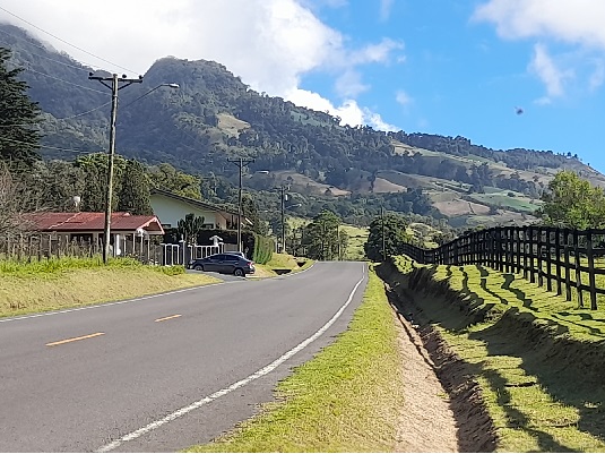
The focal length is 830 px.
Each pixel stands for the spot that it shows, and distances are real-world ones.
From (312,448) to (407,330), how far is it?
1351cm

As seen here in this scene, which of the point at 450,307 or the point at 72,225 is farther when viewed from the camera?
the point at 72,225

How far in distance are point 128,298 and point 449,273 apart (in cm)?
1131

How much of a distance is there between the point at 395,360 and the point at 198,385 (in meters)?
4.07

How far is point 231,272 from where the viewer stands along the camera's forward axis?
5605 centimetres

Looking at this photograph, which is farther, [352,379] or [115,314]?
[115,314]

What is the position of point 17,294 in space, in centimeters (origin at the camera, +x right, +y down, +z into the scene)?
(-835, 199, 2408)

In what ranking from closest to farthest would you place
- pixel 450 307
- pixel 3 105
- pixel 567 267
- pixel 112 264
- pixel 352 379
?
pixel 352 379, pixel 567 267, pixel 450 307, pixel 112 264, pixel 3 105

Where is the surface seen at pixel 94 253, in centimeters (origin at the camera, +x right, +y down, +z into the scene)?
(-1023, 128, 4047)

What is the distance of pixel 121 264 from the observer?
1438 inches

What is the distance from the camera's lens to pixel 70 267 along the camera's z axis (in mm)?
30744

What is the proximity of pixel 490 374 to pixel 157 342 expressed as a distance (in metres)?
6.34

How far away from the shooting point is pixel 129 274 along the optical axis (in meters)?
34.7

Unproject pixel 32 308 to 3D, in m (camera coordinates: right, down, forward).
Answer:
(-7.86, 2.37, 23.92)

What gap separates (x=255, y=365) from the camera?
40.5 feet

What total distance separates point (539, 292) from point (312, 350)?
6511 millimetres

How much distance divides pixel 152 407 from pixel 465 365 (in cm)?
539

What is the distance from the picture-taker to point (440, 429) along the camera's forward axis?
891 cm

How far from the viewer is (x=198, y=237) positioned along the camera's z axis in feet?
253

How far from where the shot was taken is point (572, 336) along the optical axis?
11.1 meters

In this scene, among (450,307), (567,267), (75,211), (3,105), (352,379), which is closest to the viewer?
(352,379)

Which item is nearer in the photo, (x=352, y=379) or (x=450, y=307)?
(x=352, y=379)

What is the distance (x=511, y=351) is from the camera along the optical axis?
12828 millimetres
